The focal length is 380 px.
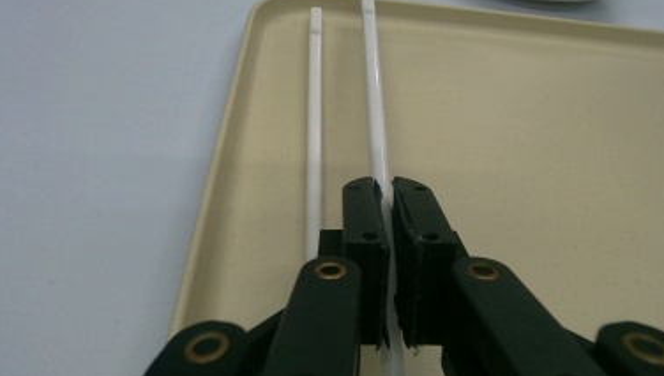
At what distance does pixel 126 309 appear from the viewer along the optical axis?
11.5cm

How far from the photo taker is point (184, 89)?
0.594ft

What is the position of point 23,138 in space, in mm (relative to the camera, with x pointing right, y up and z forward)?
(-120, 19, 152)

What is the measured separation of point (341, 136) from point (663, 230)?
0.141m

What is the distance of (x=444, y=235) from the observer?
0.076 metres

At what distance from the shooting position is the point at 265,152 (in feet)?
0.516

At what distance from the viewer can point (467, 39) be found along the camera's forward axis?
0.232 meters

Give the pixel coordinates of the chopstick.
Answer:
[377, 110]

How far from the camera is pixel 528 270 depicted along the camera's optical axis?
0.135 m

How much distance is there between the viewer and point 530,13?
27.7 centimetres

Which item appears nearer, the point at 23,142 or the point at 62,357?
the point at 62,357

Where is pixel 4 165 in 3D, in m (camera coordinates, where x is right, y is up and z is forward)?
(-0.120, 0.008, 0.143)

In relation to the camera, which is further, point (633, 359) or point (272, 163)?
point (272, 163)

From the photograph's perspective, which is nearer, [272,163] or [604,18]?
[272,163]

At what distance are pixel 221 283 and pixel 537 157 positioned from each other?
14.7 cm

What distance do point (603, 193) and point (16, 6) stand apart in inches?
12.09

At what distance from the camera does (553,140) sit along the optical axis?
18.3 centimetres
